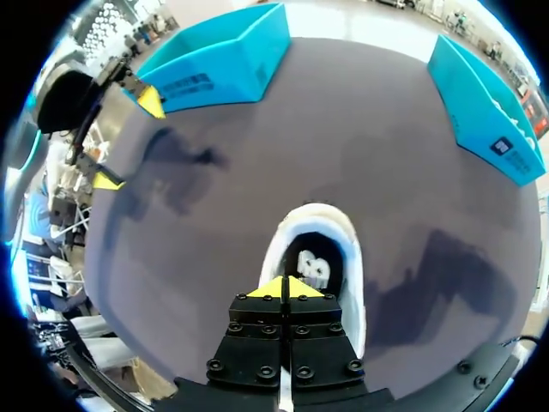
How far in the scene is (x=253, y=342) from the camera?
5.8 centimetres

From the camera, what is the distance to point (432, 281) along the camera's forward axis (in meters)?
0.19

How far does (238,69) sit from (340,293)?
33.3 cm

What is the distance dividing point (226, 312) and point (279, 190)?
7.73 inches

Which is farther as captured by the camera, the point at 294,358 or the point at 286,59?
the point at 286,59

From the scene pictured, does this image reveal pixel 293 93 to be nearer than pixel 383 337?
No

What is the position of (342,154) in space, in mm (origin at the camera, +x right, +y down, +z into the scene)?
(83, -85, 250)

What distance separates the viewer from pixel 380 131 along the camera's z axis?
0.25 meters

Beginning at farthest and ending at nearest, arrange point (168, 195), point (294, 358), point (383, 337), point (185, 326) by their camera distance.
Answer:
point (168, 195), point (185, 326), point (383, 337), point (294, 358)

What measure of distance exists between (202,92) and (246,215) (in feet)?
0.88

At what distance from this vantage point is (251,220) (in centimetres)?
24.9

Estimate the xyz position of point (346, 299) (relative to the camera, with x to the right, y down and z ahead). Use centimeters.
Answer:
(4.8, 7.0, 12.5)

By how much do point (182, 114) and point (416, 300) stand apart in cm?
58.0

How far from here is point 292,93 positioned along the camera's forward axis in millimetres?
290

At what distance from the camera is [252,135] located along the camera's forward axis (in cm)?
28.0

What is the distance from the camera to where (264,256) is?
0.773 feet

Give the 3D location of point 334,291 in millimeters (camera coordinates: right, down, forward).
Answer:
(41, 69, 141)

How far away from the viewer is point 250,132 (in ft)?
0.92

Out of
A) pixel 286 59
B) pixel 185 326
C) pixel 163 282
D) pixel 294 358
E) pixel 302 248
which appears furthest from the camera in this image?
pixel 286 59

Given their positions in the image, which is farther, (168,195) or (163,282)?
(168,195)

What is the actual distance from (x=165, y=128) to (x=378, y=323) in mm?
565

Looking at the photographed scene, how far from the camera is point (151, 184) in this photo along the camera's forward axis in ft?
0.98

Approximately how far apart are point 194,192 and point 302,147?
0.19 meters
